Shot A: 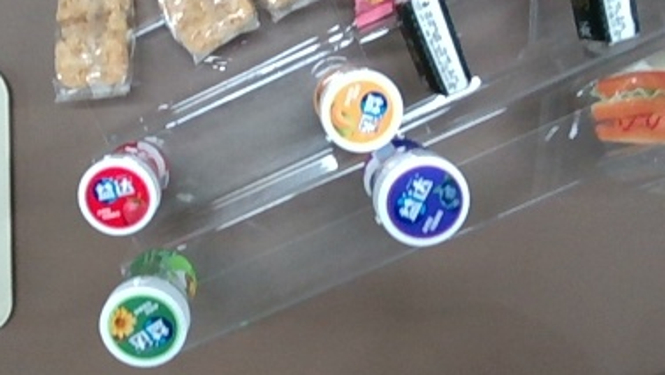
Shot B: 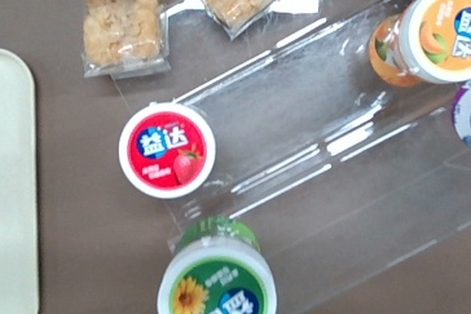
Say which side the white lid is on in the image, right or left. Left.
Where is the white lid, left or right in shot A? Left.
